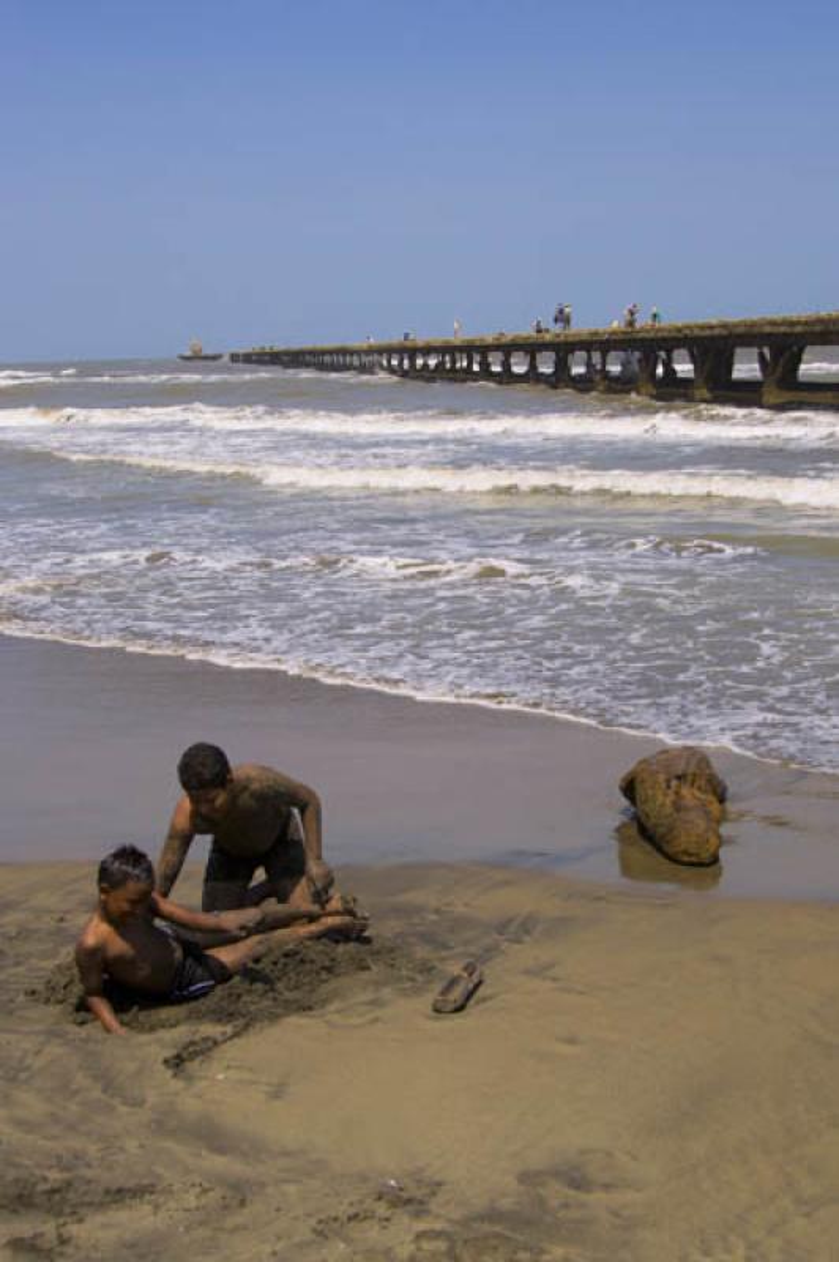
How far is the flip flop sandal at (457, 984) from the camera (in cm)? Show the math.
Opposite edges: (478, 963), (439, 1015)
Real size ≈ 18.5 cm
Size in pixels = √((478 - 439)² + (1015 - 963)²) = 65 px
Focal length ≈ 1440 px
Depth = focal length · real size / size in pixels = 1440 · 18.5 / 65 = 409.8 cm
